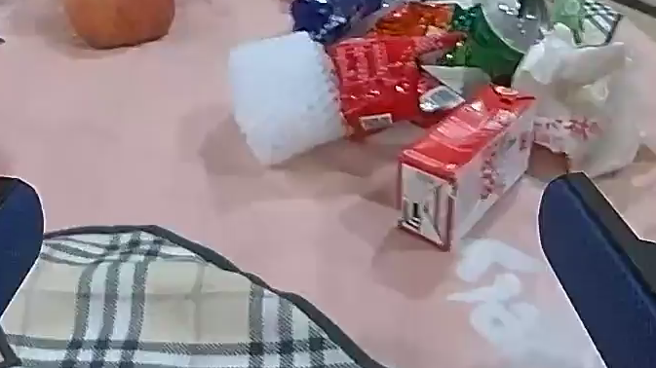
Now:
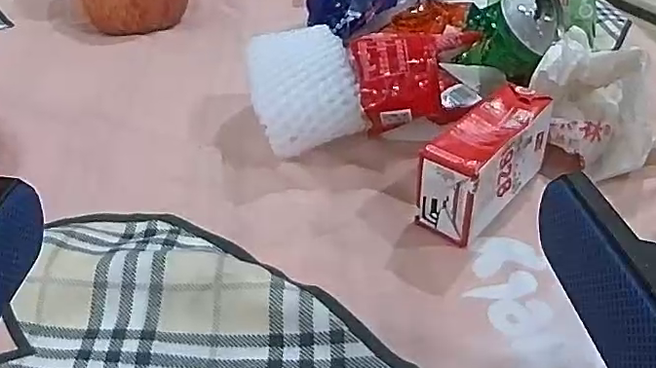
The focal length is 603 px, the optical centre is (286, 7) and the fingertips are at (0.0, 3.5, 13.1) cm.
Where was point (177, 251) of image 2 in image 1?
[160, 261]
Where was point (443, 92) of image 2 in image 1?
[424, 96]
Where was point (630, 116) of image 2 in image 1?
[617, 112]
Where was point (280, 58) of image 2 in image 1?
[261, 67]
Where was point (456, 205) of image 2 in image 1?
[436, 209]
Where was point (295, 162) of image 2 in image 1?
[280, 169]
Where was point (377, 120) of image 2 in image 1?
[358, 125]
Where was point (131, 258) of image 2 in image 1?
[114, 269]
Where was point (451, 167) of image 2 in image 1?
[430, 171]
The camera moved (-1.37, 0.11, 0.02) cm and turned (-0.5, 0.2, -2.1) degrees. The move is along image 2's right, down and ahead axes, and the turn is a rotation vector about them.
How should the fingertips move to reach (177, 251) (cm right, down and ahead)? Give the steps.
In image 1: (160, 261)
Lens distortion: too large to triangulate
Estimated depth ≈ 25.2 cm
Right of the camera ≈ -4.9 cm
Down from the camera ≈ 11.0 cm
Offset = (right, down, depth) - fingertips = (-4.9, 11.0, 25.2) - (0.0, 3.5, 13.1) = (-4.9, 7.5, 12.1) cm
Between the fingers? no
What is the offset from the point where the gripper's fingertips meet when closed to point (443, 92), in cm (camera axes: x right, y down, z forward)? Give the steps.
In image 1: (424, 96)
Lens distortion: too large to triangulate
Estimated depth ≈ 31.6 cm
Right of the camera ≈ 8.5 cm
Down from the camera ≈ 4.6 cm
Offset = (right, down, depth) - fingertips = (8.5, 4.6, 31.6) - (0.0, 3.5, 13.1) = (8.5, 1.1, 18.5) cm
Between the fingers? no
